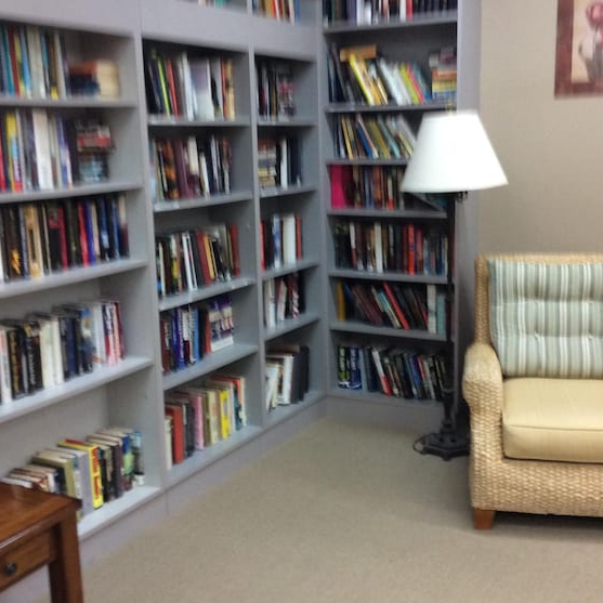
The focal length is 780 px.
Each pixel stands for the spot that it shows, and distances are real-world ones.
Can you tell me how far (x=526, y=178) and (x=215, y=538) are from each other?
6.78 feet

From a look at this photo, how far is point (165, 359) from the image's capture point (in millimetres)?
3010

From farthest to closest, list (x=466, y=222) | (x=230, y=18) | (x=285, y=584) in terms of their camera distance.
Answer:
(x=466, y=222)
(x=230, y=18)
(x=285, y=584)

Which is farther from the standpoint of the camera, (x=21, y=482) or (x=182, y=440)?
(x=182, y=440)

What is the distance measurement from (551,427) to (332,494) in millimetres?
922

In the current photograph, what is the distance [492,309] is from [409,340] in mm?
731

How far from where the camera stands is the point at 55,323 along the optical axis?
256 cm

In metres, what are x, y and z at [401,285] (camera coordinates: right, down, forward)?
(0.48, -0.08, 3.74)

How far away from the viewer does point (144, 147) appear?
2675 millimetres

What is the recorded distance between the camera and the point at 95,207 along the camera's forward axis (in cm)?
265

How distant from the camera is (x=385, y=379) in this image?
3787 millimetres

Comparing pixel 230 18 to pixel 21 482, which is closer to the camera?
pixel 21 482

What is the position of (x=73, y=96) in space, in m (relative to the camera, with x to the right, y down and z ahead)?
(-0.75, -0.67, 2.58)

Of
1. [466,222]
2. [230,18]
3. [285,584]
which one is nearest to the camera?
[285,584]

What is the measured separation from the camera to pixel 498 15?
11.3ft

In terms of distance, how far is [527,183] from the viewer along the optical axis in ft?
11.6

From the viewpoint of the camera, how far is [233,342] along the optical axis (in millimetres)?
3439

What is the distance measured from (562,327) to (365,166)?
46.6 inches

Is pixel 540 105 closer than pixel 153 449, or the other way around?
pixel 153 449

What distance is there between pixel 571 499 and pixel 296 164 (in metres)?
1.91

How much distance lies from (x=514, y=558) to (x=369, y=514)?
0.56 meters

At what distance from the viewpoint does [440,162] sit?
2987 mm

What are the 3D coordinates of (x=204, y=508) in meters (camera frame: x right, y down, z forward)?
(-0.37, 0.79, 3.01)
